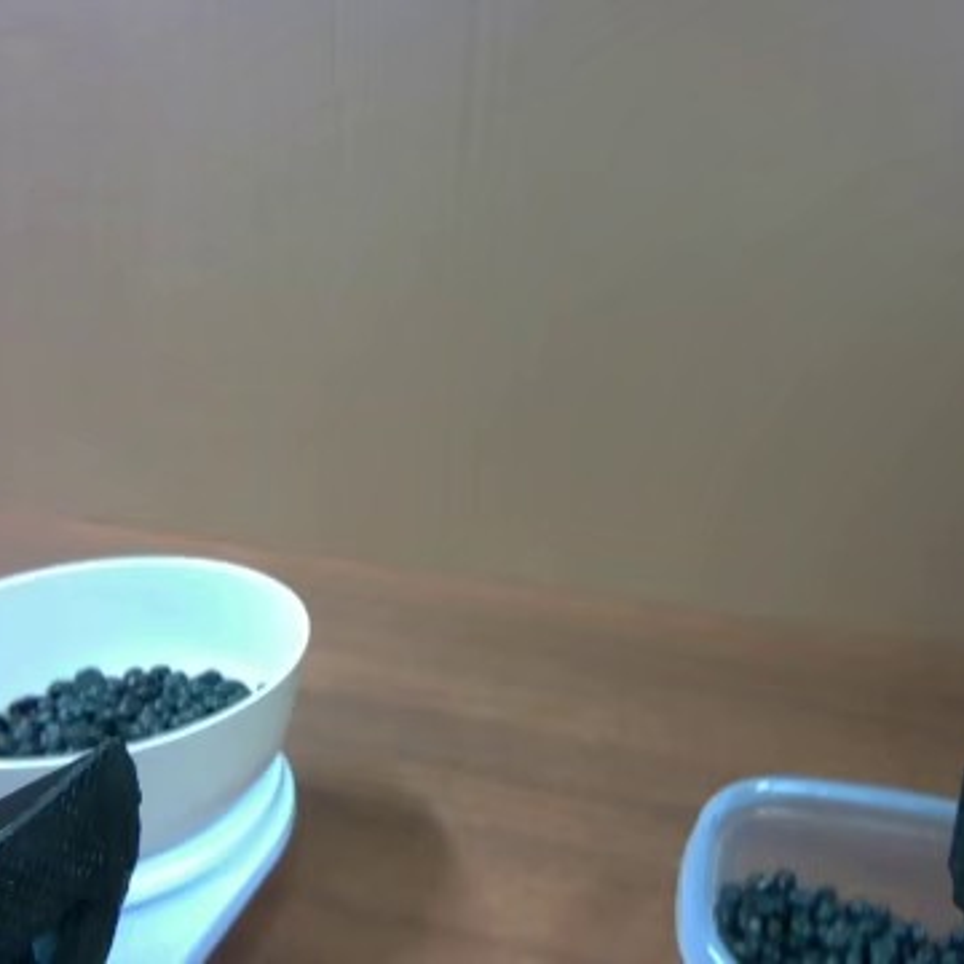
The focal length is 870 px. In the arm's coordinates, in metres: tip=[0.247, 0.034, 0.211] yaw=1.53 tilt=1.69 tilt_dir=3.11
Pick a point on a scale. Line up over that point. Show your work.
Scale: at (191, 882)
Where the gripper would land: below the image
Gap right in the image ≈ -0.132 m
Gap up in the image ≈ 0.191 m
Image right, in the arm's axes = (cos(yaw), sin(yaw)) = (cos(1.53), sin(1.53)) = (0.041, 0.999)
Image up, in the arm's axes = (-sin(yaw), cos(yaw)) = (-0.999, 0.041)
Move = gap right × image right + gap up × image up = -0.132 × (0.041, 0.999) + 0.191 × (-0.999, 0.041) = (-0.196, -0.124) m
New position = tip + move = (0.247, 0.034) + (-0.196, -0.124) = (0.051, -0.090) m
Length of the move = √((-0.196)² + (-0.124)²) = 0.232 m
Lined up already (within 0.02 m)? 0.232 ≥ 0.02, so no
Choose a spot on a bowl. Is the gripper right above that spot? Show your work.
Bowl: at (137, 611)
Where the gripper would land: below the image
Gap right in the image ≈ -0.204 m
Gap up in the image ≈ 0.309 m
Image right, in the arm's axes = (cos(yaw), sin(yaw)) = (cos(1.53), sin(1.53)) = (0.041, 0.999)
Image up, in the arm's axes = (-sin(yaw), cos(yaw)) = (-0.999, 0.041)
Move = gap right × image right + gap up × image up = -0.204 × (0.041, 0.999) + 0.309 × (-0.999, 0.041) = (-0.317, -0.191) m
New position = tip + move = (0.247, 0.034) + (-0.317, -0.191) = (-0.070, -0.157) m
Length of the move = √((-0.317)² + (-0.191)²) = 0.370 m
Lined up (within 0.02 m)? 0.370 ≥ 0.02, so no
